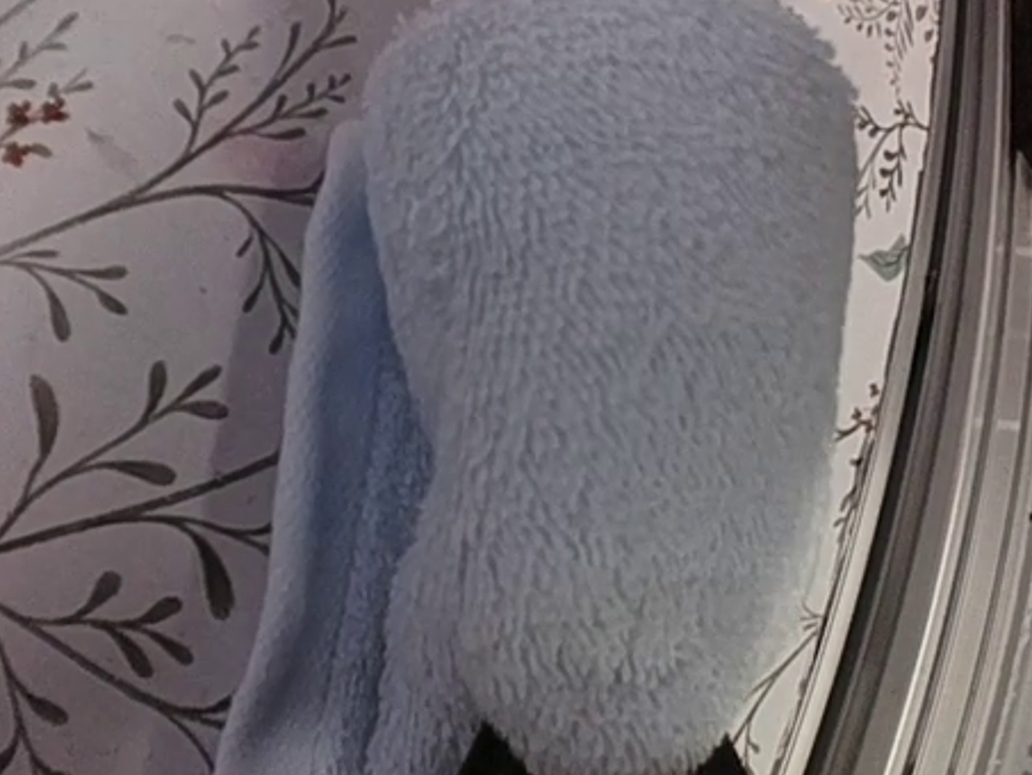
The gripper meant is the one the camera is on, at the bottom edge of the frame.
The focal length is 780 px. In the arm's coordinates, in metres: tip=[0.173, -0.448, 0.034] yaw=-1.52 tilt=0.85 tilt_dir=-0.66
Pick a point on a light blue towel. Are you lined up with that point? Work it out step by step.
Light blue towel: pixel (598, 162)
Where the gripper would land if it went straight down: (483, 690)
Gap right in the image ≈ -0.018 m, after correcting for the viewing angle (in raw pixels, the point is right of the landing spot)
Gap up in the image ≈ 0.066 m
Image right, in the arm's axes = (cos(yaw), sin(yaw)) = (cos(-1.52), sin(-1.52)) = (0.051, -0.999)
Image up, in the arm's axes = (-sin(yaw), cos(yaw)) = (0.999, 0.051)
Move = gap right × image right + gap up × image up = -0.018 × (0.051, -0.999) + 0.066 × (0.999, 0.051) = (0.065, 0.021) m
New position = tip + move = (0.173, -0.448) + (0.065, 0.021) = (0.238, -0.427) m
Length of the move = √(0.065² + 0.021²) = 0.068 m
Lined up (within 0.02 m)? 0.068 ≥ 0.02, so no
